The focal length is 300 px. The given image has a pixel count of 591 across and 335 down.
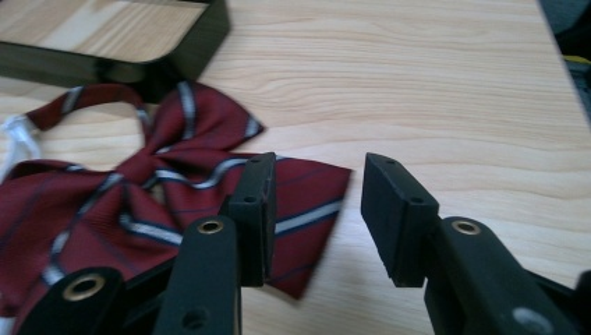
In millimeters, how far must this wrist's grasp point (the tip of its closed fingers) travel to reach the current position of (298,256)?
34

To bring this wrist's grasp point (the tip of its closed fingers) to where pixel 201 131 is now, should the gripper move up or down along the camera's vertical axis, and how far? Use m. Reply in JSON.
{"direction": "up", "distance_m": 0.025}

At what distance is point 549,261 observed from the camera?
122 mm

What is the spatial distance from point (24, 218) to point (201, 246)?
114 mm

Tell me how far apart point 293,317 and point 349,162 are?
76 millimetres

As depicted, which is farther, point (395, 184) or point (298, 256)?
point (298, 256)

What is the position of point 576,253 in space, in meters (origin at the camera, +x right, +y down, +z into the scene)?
(0.116, 0.035, 0.124)

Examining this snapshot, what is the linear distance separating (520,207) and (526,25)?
0.482ft

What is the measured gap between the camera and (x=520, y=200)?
138mm

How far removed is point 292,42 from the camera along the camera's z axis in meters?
0.21

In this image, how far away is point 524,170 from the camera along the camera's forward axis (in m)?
0.15

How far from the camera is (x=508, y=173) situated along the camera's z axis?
14.5 centimetres

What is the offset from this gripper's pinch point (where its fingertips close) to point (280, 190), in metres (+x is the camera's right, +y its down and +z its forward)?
(-0.015, 0.004, 0.028)

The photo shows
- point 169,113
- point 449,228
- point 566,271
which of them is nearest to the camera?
point 449,228

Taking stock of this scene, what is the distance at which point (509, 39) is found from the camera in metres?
0.20

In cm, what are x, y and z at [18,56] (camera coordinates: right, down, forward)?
(-16.7, -6.7, 18.2)

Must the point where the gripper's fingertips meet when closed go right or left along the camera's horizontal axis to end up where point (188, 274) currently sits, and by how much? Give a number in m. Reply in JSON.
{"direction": "left", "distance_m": 0.028}

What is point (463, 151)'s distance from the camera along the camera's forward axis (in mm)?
153

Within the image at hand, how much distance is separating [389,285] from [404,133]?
80 mm

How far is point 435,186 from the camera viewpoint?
0.471ft

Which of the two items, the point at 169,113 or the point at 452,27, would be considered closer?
the point at 169,113

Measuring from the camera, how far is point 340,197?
0.461ft

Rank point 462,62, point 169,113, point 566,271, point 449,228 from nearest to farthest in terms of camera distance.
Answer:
1. point 449,228
2. point 566,271
3. point 169,113
4. point 462,62

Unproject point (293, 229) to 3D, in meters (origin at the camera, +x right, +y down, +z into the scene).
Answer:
(-0.001, 0.027, 0.131)

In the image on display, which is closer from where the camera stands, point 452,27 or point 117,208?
point 117,208

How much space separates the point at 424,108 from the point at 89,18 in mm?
245
